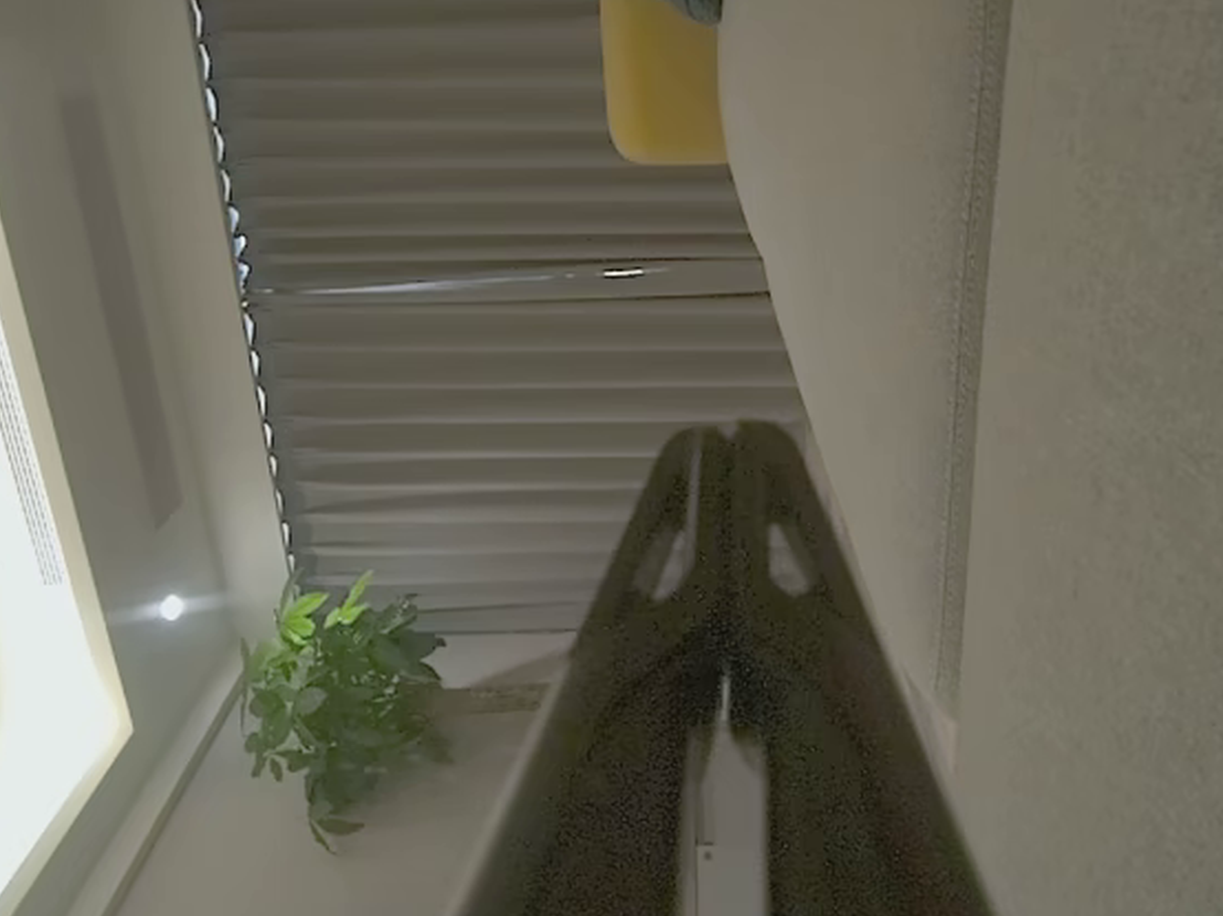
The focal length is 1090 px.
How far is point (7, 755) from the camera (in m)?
3.14
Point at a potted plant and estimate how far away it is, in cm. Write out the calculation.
Location: (334, 696)
Edges: (276, 613), (402, 773)
Size in the image = √((402 − 276)² + (773 − 613)²) = 204 px
Actual size ≈ 69.3 cm
Depth = focal length × actual size / size in the image = 1090 × 69.3 / 204 = 370.3 cm
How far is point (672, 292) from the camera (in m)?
3.98
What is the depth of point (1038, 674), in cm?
34.5
